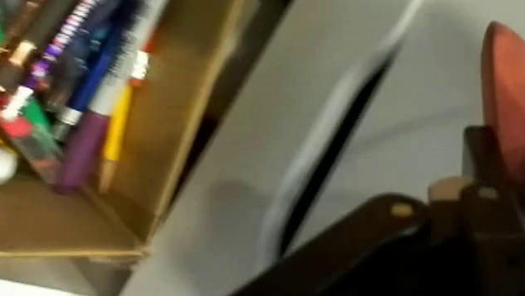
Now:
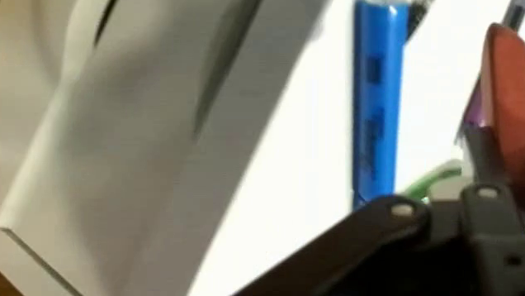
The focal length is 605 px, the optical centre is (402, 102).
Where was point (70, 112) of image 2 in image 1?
out of view
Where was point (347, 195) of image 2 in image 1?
out of view
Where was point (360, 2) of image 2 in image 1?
out of view
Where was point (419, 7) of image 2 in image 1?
out of view
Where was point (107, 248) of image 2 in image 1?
out of view
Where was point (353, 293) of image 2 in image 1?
on the gripper
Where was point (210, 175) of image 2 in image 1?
out of view
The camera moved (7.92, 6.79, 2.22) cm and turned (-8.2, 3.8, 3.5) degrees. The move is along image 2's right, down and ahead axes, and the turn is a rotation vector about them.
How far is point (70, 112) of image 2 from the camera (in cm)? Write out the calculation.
Match in image 1: out of view, so can't triangulate
Depth by eye ≈ 31.5 cm
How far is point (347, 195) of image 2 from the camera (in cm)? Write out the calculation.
Match in image 1: out of view, so can't triangulate
Depth by eye ≈ 27.2 cm
